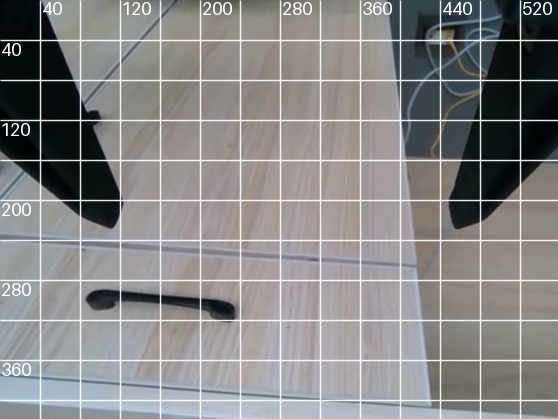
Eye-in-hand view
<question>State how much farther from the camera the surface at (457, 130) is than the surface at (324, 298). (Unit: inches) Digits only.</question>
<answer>35.7</answer>
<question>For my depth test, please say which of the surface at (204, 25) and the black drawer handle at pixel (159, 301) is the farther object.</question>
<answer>surface at (204, 25)</answer>
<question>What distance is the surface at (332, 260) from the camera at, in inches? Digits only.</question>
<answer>15.0</answer>
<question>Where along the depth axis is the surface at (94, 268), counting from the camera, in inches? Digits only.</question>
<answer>15.0</answer>
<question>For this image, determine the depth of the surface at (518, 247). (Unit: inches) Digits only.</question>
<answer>43.0</answer>
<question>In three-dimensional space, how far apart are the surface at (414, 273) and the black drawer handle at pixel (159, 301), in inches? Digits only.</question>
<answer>8.2</answer>
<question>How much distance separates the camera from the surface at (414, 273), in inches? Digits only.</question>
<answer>14.5</answer>
